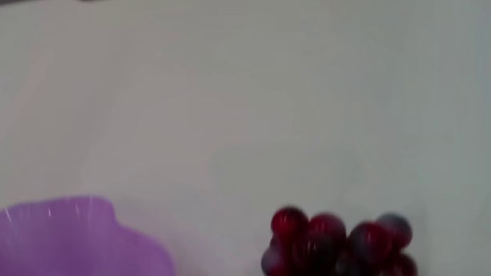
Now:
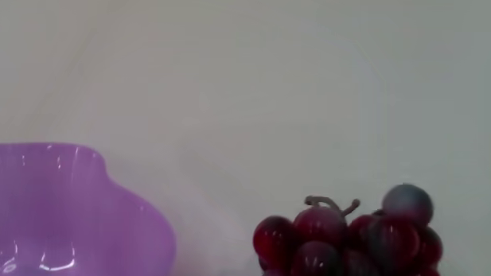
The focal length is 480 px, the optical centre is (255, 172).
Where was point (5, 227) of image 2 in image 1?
[41, 269]
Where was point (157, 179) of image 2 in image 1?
[158, 214]
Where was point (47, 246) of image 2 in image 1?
out of view
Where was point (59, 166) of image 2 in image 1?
[78, 214]
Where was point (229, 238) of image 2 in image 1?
[220, 257]
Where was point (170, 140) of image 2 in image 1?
[167, 179]
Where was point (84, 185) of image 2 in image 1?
[99, 229]
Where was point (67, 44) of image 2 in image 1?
[74, 104]
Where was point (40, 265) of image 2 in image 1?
out of view
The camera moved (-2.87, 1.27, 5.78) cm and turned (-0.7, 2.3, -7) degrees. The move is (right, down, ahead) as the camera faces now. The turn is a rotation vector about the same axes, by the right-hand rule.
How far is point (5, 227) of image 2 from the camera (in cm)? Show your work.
Same point in image 1: (41, 269)
Lens distortion: small
With the camera's turn undone = (41, 269) rotated by (0.7, -2.3, 7) degrees = (8, 236)
Shift in y = 236 - 227 = 9 px, too small to triangulate
Estimated depth: about 27.7 cm
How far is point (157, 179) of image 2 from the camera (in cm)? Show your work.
Same point in image 1: (158, 214)
Lens distortion: small
With the camera's turn undone = (158, 214) rotated by (0.7, -2.3, 7) degrees = (134, 195)
Shift in x = 134 - 157 = -23 px
Pixels from centre = 134 - 255 = -121 px
Depth = (focal length * move right - pixels from centre * move ahead) / shift = (480 * (-2.87) - (-121) * 5.78) / (-23) = (-1377.6 - (-699.38)) / (-23) = -678.22 / (-23) = 29.5 cm
